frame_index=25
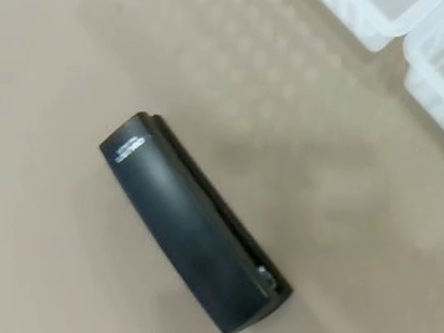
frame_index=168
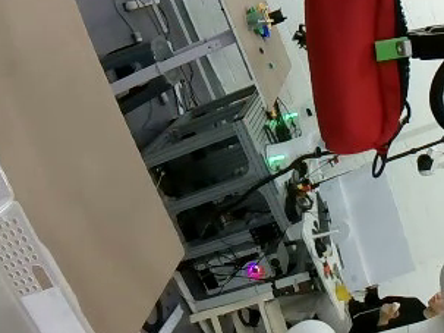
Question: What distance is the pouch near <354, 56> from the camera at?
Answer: Approximately 53 centimeters.

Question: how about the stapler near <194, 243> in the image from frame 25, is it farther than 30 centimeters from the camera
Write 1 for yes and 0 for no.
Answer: 0

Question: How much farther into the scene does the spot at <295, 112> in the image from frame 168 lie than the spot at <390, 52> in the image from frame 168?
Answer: Approximately 279 centimeters.

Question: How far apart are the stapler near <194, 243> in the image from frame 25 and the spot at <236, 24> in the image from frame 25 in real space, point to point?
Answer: Approximately 12 centimeters.

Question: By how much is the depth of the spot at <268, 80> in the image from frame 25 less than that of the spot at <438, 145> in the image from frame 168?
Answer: 360 centimeters.

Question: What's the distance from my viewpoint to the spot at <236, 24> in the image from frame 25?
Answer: Approximately 28 centimeters.

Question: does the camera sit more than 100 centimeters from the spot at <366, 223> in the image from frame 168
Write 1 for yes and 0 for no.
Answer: 1

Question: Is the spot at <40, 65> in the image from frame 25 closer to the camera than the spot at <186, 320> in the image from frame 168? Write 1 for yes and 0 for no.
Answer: 1

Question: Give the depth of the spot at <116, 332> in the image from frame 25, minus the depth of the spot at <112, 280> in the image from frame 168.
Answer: -54 centimeters.

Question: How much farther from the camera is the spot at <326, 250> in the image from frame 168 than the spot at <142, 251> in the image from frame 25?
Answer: 245 centimeters.

